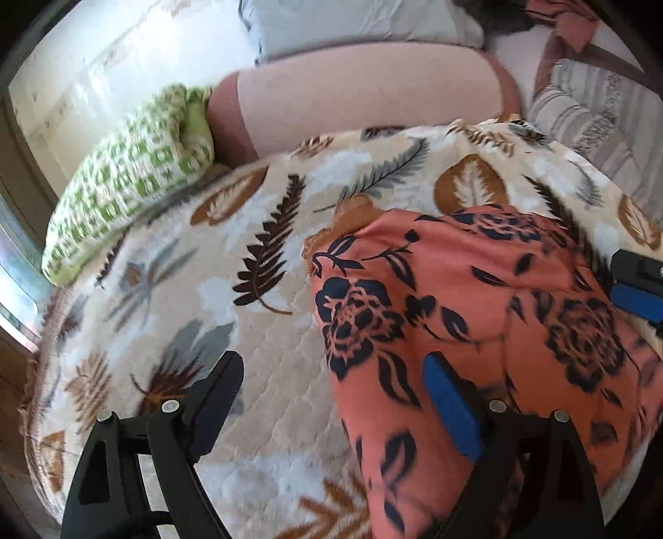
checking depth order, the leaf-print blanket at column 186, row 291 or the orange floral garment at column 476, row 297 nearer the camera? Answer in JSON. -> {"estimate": "orange floral garment"}
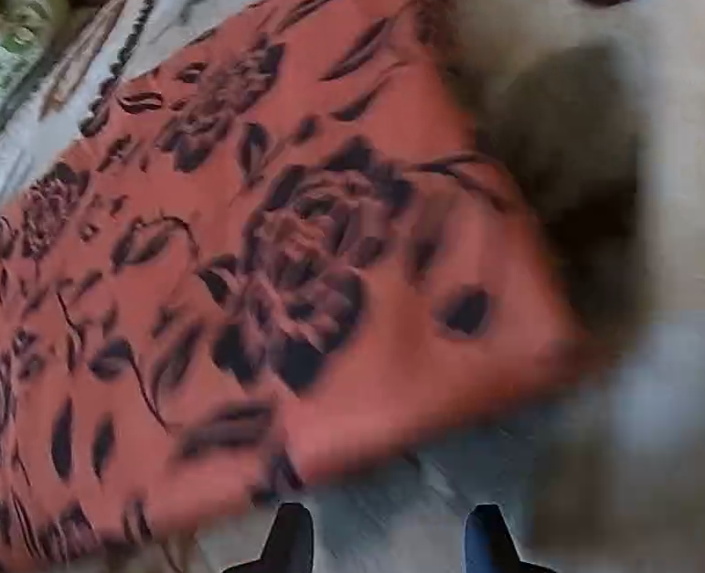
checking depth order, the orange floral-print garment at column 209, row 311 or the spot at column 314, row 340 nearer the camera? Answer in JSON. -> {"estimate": "spot at column 314, row 340"}
